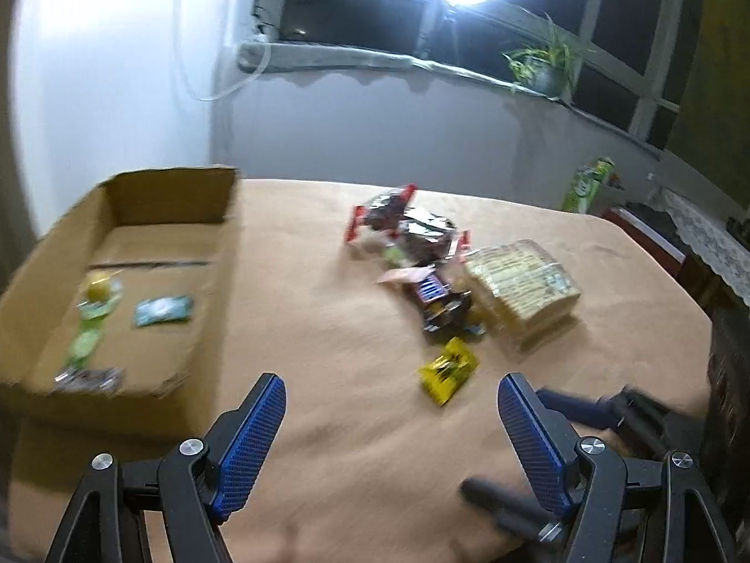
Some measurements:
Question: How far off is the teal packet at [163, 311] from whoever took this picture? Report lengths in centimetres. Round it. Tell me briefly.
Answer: Its depth is about 22 cm.

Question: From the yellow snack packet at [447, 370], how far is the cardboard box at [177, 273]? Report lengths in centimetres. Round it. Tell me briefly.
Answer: The distance is about 24 cm.

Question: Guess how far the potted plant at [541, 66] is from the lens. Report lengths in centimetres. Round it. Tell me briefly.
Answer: It's about 74 cm away.

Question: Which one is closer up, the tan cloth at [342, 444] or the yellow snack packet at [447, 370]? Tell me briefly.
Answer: I'd say the tan cloth.

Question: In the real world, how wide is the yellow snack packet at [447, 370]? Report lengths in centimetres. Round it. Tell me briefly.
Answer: 3 cm or so.

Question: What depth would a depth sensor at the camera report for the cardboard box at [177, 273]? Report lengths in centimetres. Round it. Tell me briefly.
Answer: Approximately 26 cm.

